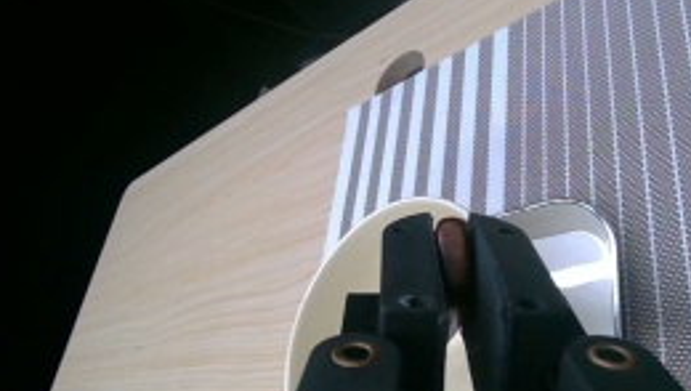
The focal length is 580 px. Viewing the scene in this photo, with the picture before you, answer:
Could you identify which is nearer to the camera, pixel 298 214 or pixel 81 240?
pixel 298 214

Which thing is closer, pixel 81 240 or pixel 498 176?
pixel 498 176

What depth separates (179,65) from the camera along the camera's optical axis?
63.77 inches

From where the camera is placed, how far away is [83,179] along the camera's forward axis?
4.521ft

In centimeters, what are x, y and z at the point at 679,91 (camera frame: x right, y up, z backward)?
(15.1, 4.7, -25.2)

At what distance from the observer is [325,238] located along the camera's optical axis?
41.6 centimetres

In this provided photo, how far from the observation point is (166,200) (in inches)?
27.71

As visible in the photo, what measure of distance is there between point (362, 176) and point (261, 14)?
4.558 ft

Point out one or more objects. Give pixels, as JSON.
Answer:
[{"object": "brown handle", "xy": [450, 248]}, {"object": "bowl", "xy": [333, 299]}]

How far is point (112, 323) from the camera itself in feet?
2.181

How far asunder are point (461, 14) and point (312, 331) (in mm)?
255

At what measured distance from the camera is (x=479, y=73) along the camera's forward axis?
364 mm

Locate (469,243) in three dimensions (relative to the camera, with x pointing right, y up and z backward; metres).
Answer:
(0.024, -0.009, -0.111)

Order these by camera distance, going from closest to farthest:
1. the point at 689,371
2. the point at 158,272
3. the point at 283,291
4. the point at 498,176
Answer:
1. the point at 689,371
2. the point at 498,176
3. the point at 283,291
4. the point at 158,272

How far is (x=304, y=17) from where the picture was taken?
1718 millimetres

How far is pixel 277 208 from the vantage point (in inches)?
19.29

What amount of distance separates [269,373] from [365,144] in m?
0.176

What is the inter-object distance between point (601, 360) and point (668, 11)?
0.879ft
